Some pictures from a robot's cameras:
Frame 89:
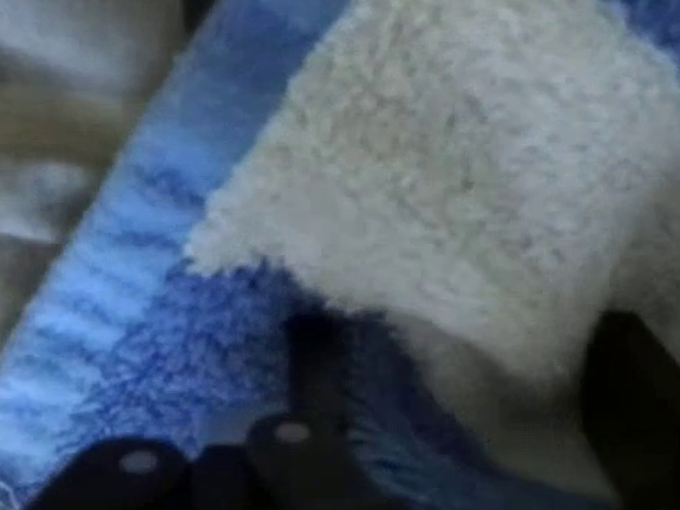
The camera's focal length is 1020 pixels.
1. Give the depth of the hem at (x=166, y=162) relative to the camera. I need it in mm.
approximately 131mm
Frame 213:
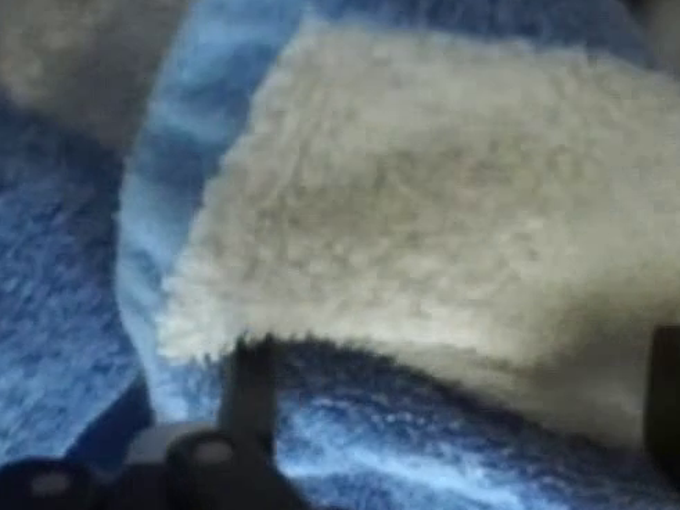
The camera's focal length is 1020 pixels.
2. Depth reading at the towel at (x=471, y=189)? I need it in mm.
approximately 143mm
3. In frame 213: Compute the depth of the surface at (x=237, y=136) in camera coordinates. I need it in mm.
approximately 138mm
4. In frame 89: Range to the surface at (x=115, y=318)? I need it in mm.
approximately 142mm
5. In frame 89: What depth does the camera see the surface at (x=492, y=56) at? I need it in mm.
approximately 130mm
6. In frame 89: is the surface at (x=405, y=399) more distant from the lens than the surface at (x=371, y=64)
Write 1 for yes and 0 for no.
1
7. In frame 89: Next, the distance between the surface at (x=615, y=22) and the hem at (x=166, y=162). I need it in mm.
approximately 60mm
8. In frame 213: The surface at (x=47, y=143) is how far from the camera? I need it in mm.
approximately 138mm
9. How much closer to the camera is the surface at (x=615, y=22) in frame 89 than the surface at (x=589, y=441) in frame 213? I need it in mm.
26mm
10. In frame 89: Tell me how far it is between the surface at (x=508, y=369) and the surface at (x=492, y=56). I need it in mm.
approximately 49mm
